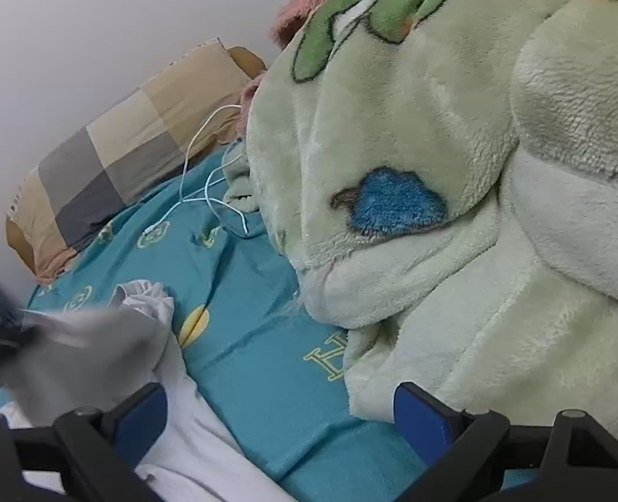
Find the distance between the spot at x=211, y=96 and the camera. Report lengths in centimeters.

The spot at x=211, y=96 lies at roughly 97.8 cm from the camera.

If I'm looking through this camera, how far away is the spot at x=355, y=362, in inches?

Looking through the camera, the spot at x=355, y=362 is about 11.8 in away.

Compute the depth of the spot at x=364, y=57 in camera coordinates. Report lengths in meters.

The spot at x=364, y=57 is at a depth of 0.275 m.

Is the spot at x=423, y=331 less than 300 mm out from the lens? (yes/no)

Yes.

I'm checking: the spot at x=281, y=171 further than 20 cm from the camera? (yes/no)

Yes.

